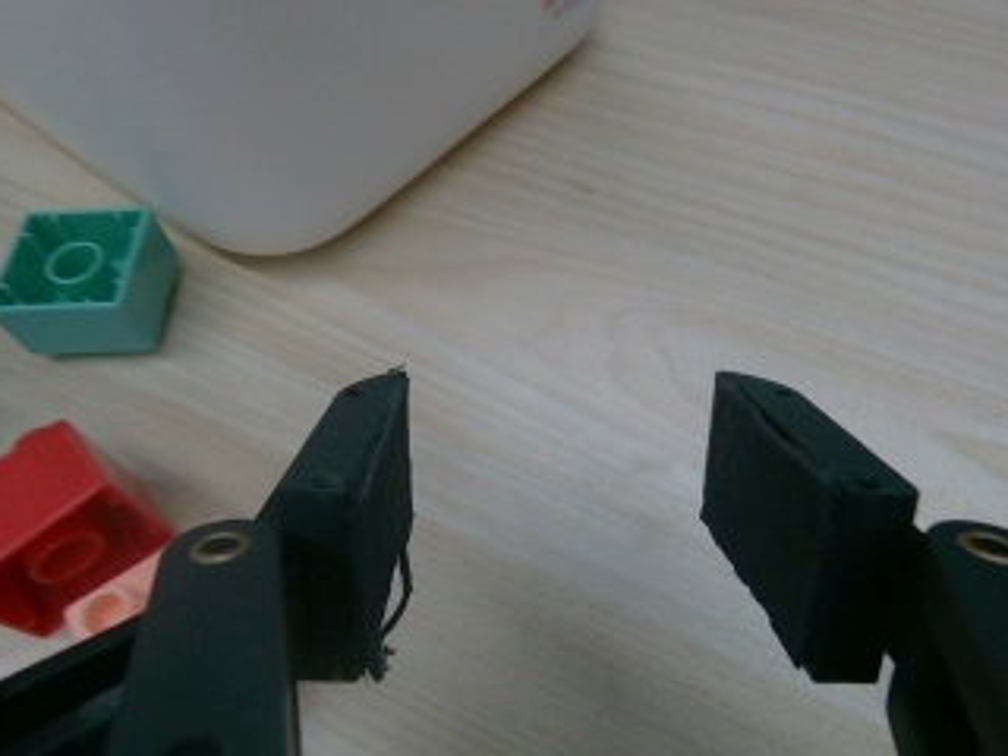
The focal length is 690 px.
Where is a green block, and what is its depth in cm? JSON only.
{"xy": [83, 281], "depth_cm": 16.1}
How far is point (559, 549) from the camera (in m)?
0.147
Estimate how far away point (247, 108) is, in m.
0.140
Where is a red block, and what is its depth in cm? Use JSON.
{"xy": [36, 527], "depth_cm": 11.8}
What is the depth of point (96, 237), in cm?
17.4
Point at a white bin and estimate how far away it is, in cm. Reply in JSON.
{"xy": [225, 96], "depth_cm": 13.6}
